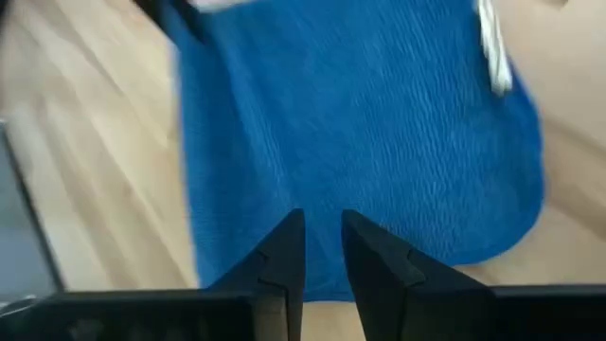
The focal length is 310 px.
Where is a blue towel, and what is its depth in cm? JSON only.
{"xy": [346, 116], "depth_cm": 14.6}
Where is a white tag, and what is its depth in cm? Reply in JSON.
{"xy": [499, 70], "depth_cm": 11.3}
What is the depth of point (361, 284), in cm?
8.7
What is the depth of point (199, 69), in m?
0.192
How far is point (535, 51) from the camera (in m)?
0.111
